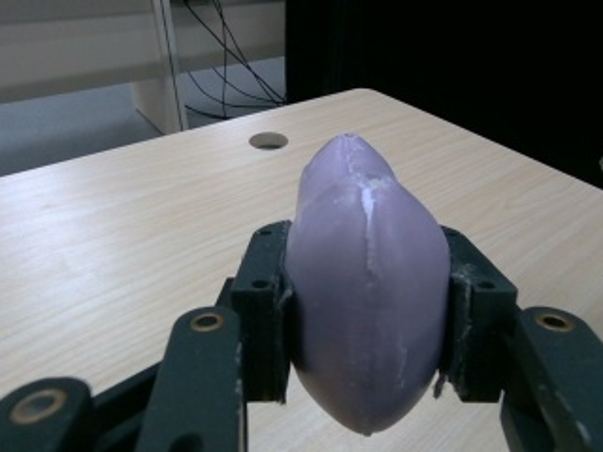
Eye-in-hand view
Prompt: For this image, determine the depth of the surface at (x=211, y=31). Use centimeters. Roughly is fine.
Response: Maybe 191 cm.

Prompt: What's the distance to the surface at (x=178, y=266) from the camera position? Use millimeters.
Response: The camera is 349 mm from the surface at (x=178, y=266).

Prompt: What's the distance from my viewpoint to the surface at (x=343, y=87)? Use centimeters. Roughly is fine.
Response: Depth: 157 cm.

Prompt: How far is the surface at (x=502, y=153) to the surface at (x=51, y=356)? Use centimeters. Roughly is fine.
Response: Looks like 55 cm.

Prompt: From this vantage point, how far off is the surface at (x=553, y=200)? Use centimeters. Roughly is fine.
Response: The surface at (x=553, y=200) sits about 45 cm away.

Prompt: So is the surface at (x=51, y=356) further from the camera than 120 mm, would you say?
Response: yes

